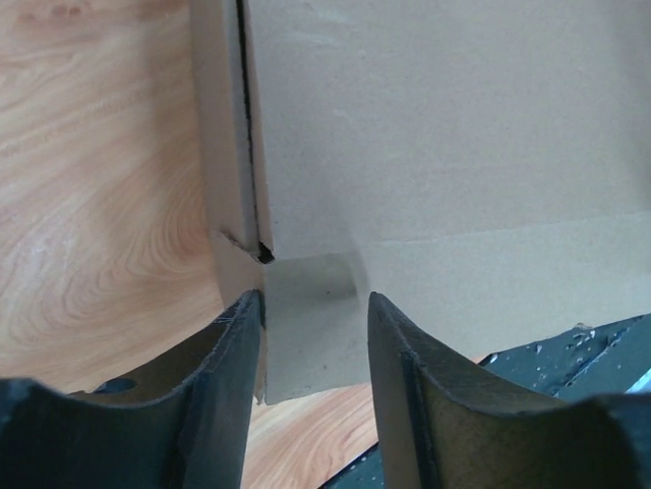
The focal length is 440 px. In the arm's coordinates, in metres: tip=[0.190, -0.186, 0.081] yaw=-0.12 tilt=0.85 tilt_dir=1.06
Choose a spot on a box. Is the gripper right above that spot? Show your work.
Box: pixel (470, 152)
Spot straight below the gripper: (313, 300)
Offset right in the picture ≈ 0.061 m
Offset up in the picture ≈ 0.053 m
Picture right, in the arm's axes = (cos(yaw), sin(yaw)) = (cos(-0.12), sin(-0.12)) = (0.993, -0.120)
Picture up, in the arm's axes = (-sin(yaw), cos(yaw)) = (0.120, 0.993)
Move = offset right × picture right + offset up × picture up = 0.061 × (0.993, -0.120) + 0.053 × (0.120, 0.993) = (0.067, 0.045) m
New position = tip + move = (0.190, -0.186) + (0.067, 0.045) = (0.257, -0.141) m
Distance to move = √(0.067² + 0.045²) = 0.081 m
Lined up (within 0.02 m)? 0.081 ≥ 0.02, so no
